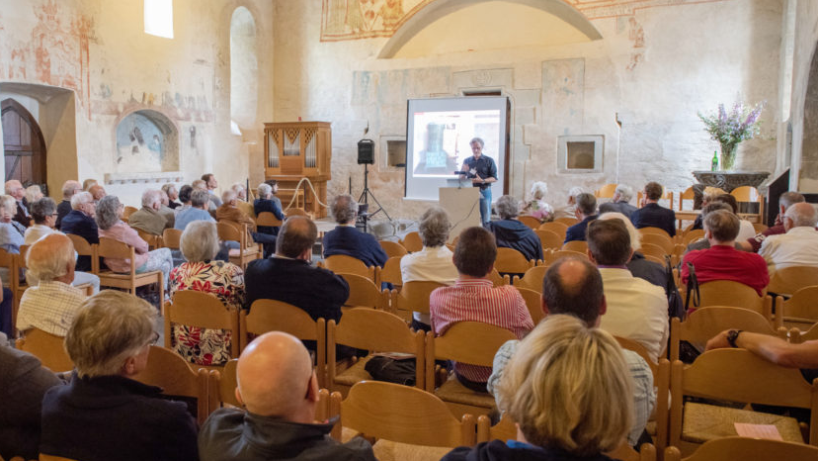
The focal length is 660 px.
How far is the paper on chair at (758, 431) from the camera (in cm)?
243.2
